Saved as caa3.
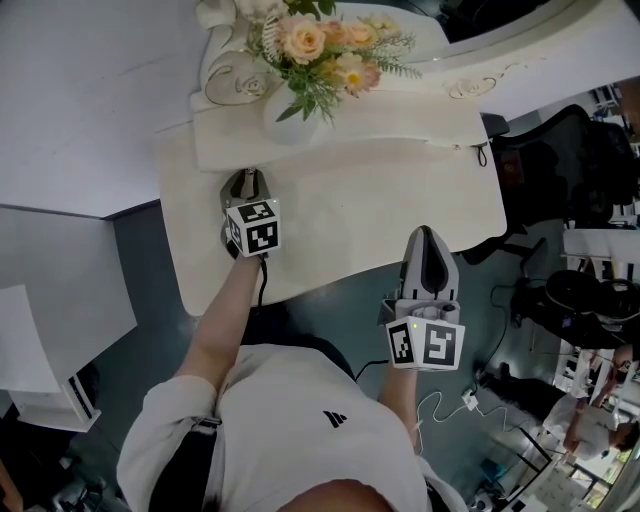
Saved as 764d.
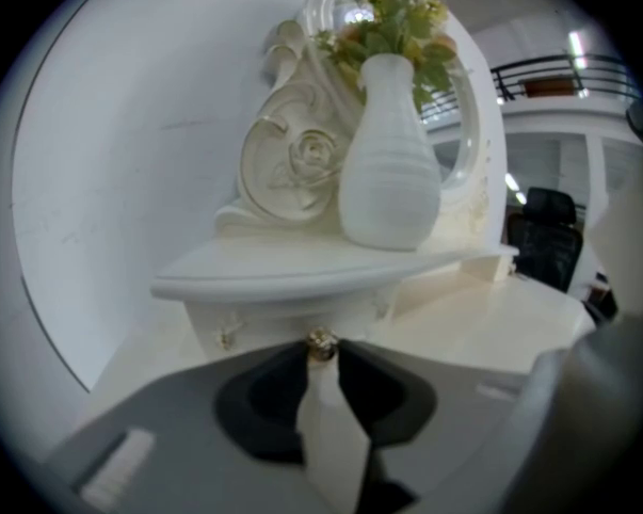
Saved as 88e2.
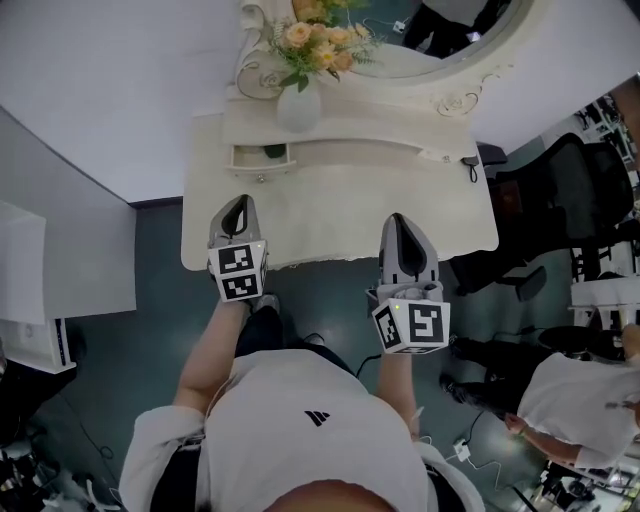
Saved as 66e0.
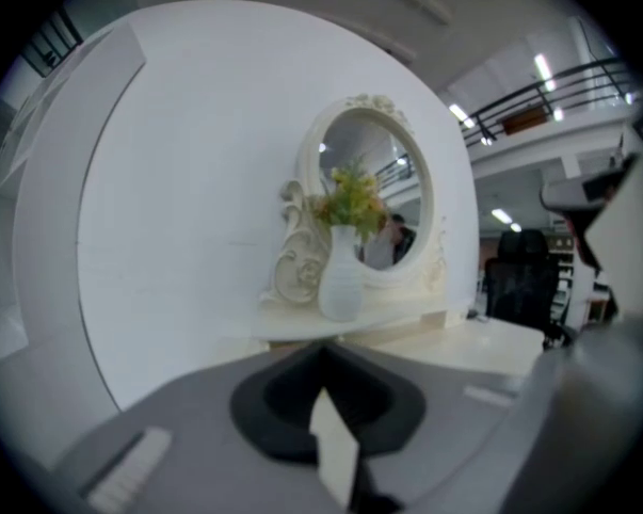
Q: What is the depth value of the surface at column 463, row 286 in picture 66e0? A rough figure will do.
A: Estimated at 25in.
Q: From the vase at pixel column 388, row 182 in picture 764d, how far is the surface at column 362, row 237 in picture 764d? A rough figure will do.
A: The distance is about 2in.
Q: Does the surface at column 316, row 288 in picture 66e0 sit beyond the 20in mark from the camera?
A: No
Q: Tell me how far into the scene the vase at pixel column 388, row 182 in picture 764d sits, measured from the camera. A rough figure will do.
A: The depth is 4in.
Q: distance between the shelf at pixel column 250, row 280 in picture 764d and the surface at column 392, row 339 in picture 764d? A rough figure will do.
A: I'd say 6in.
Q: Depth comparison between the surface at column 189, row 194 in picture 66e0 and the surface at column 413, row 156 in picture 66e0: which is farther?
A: The surface at column 413, row 156 in picture 66e0 lies farther out.
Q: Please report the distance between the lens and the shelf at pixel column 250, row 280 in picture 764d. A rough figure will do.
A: Its depth is about 3in.
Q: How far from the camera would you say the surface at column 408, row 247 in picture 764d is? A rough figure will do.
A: Maybe 5in.
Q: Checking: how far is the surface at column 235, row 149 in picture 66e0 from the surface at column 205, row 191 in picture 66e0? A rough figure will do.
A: roughly 5in
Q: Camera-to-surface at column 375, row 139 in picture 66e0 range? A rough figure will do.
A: About 20in from the camera.
